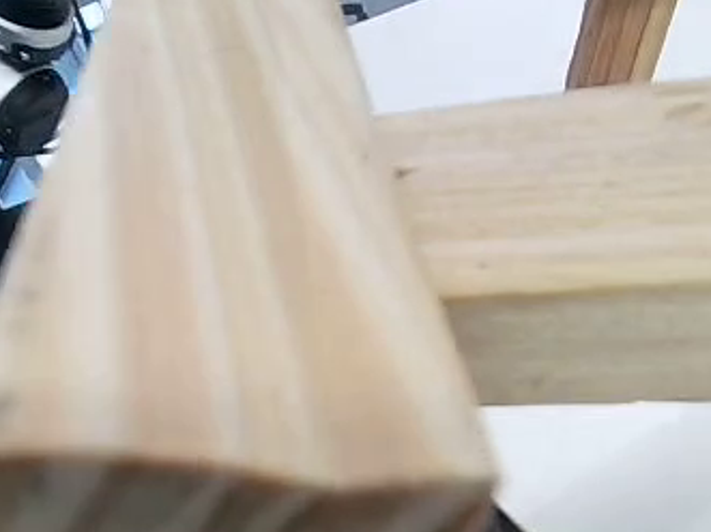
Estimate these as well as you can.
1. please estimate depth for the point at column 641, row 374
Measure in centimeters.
Somewhere near 7.1 centimeters.
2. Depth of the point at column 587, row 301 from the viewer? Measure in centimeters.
The point at column 587, row 301 sits about 6.5 centimeters away.
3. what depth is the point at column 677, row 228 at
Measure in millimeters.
Roughly 69 millimeters.
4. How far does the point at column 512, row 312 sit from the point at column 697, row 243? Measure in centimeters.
About 1.8 centimeters.
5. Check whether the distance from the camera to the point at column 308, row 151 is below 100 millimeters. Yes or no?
Yes
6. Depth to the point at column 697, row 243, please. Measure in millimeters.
67 millimeters from the camera.
